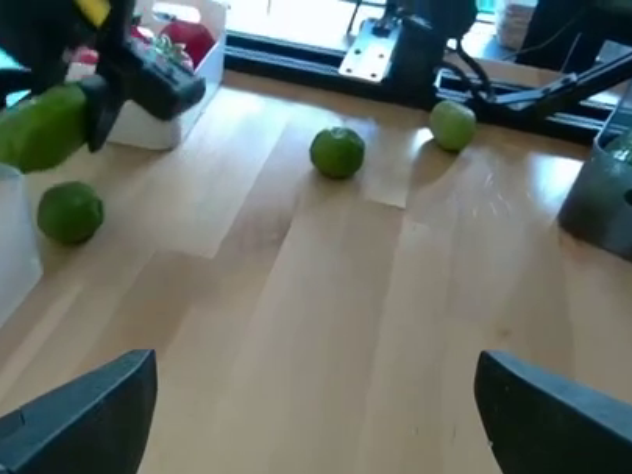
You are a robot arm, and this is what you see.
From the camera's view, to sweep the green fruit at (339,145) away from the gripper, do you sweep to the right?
yes
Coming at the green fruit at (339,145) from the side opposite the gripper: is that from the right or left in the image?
right
